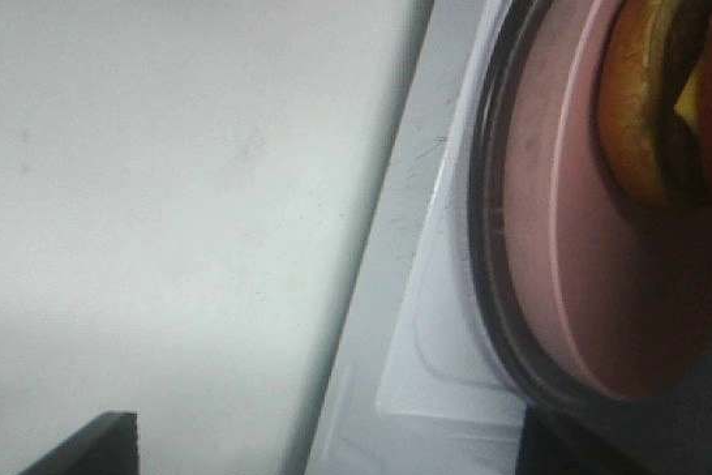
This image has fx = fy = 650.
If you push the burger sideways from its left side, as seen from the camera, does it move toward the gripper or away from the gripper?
Away from the gripper.
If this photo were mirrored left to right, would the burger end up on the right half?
No.
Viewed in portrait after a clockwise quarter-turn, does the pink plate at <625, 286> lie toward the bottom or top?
Bottom.
